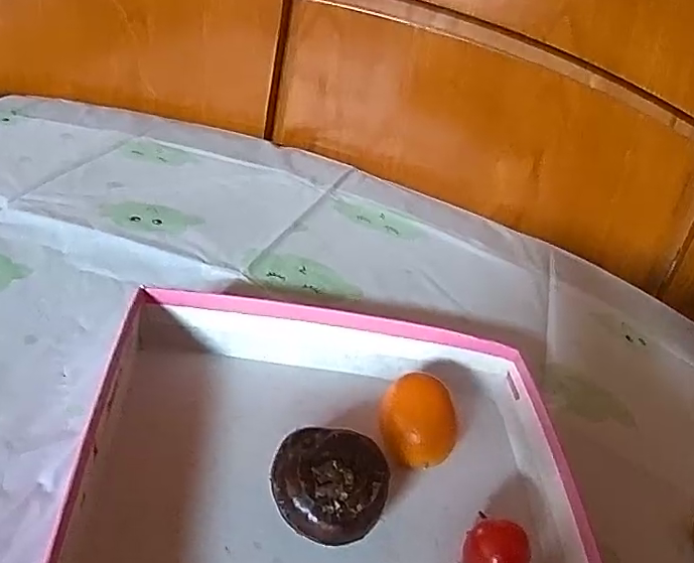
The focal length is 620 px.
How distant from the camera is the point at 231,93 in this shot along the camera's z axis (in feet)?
1.871

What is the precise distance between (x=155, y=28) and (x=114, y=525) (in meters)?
0.509

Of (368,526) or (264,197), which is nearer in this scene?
(368,526)

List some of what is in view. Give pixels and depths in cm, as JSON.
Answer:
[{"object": "dark brown round fruit", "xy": [329, 484], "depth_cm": 20.0}, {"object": "red tomato", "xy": [498, 552], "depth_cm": 20.1}, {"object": "pink-rimmed tray", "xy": [67, 527], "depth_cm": 15.9}]

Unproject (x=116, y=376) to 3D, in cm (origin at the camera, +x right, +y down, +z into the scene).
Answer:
(-8.9, 3.6, 22.4)

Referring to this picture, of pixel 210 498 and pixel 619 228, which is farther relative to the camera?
pixel 619 228

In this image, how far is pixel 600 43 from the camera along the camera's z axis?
0.462 metres

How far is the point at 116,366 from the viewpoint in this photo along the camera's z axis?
0.225m

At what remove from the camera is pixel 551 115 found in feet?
1.648

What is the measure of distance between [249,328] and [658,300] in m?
0.430

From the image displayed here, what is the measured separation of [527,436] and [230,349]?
0.469 feet

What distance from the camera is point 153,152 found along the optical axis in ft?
1.583

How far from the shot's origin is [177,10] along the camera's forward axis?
1.781ft

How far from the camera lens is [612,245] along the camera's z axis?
0.531 metres

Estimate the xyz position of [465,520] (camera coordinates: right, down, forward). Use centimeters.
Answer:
(5.2, 9.2, 23.5)

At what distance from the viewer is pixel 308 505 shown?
0.642ft

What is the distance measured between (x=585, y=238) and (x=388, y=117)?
0.664ft

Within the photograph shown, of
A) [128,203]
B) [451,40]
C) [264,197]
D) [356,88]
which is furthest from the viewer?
[356,88]
